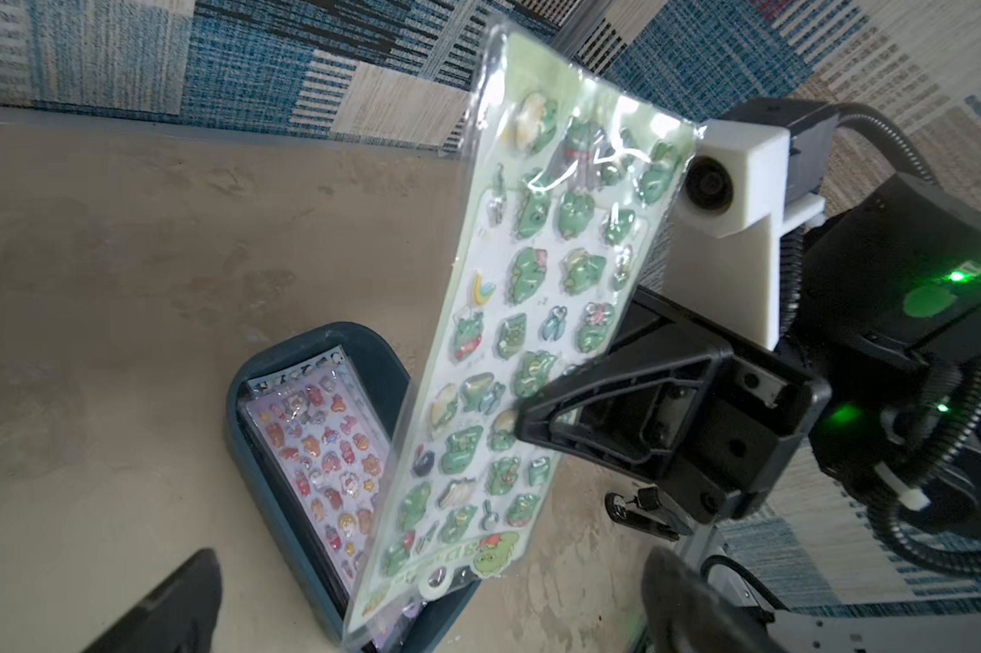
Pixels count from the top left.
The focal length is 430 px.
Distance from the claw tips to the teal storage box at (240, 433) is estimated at 261 mm.
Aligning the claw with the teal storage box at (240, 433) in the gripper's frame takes 142 mm left and 121 mm down.
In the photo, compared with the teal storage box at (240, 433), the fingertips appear lower.
